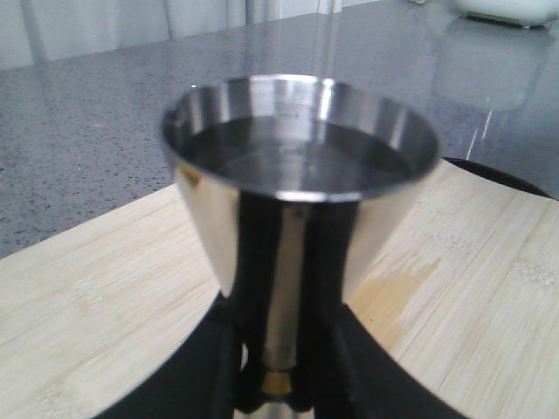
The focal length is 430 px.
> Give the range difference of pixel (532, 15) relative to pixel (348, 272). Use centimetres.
74 centimetres.
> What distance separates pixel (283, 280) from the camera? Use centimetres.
7 centimetres.
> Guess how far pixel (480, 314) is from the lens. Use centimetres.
19 centimetres from the camera.
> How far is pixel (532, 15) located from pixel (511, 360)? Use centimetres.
Estimated: 84 centimetres.
